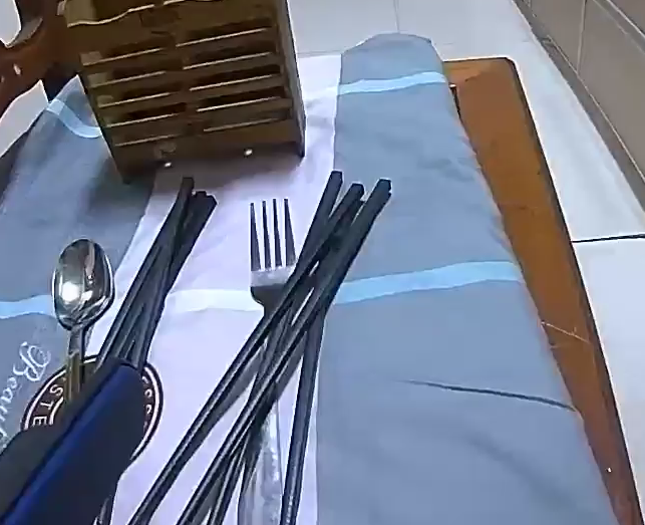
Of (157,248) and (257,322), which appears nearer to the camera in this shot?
(257,322)

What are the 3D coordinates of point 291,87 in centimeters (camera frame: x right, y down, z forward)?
(-2.2, -11.3, 39.3)

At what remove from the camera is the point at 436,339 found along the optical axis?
0.279 metres

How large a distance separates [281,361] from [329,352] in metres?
0.023

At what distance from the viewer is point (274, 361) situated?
0.949ft

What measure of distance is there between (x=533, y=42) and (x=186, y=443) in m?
1.502

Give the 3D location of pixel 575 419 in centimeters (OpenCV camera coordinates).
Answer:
(10.0, 6.6, 23.1)

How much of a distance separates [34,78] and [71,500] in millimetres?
469

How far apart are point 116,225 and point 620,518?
34.5cm

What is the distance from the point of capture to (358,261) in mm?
333

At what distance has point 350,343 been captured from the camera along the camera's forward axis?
29.0 centimetres

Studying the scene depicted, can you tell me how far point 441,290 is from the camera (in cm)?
30.2

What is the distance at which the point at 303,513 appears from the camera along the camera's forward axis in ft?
0.753

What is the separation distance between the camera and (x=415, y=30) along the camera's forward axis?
1.610 meters

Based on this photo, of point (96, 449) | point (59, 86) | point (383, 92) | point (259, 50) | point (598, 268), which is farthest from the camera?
point (598, 268)

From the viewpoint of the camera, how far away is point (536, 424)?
0.232 meters

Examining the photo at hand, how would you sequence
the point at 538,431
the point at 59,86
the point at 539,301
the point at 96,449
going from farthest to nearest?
the point at 59,86
the point at 539,301
the point at 538,431
the point at 96,449

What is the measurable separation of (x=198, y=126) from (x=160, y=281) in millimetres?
120

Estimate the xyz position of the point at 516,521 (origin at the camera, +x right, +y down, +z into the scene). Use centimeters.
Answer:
(6.8, 9.8, 20.7)

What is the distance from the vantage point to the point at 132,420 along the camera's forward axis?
109 millimetres

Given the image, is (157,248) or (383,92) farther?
(383,92)

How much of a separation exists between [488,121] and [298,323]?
8.65 inches

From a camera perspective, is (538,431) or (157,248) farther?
(157,248)
